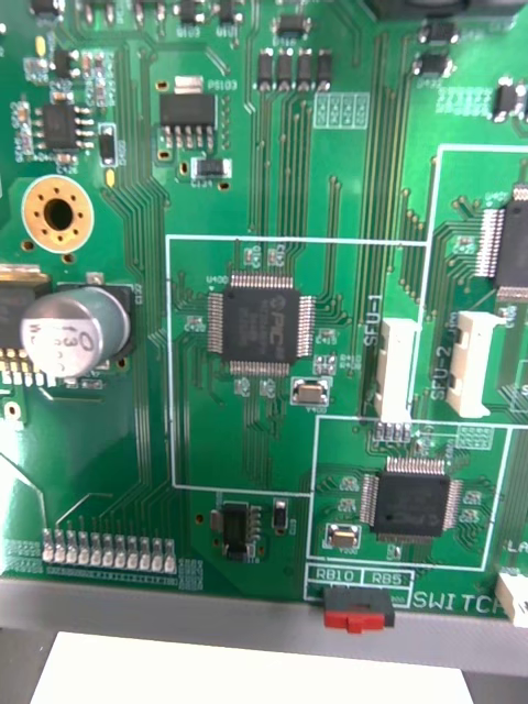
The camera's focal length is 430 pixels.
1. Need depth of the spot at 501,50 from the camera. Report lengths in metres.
approximately 0.047 meters
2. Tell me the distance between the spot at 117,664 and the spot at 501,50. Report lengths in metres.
approximately 0.315 meters
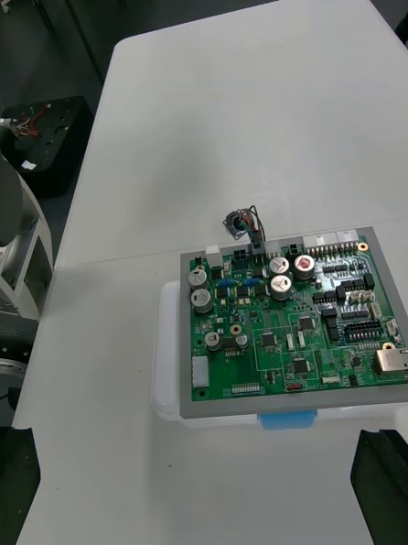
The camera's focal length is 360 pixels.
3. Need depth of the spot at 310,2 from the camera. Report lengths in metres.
approximately 0.992 meters
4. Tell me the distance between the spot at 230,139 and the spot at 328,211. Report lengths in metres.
approximately 0.265 meters
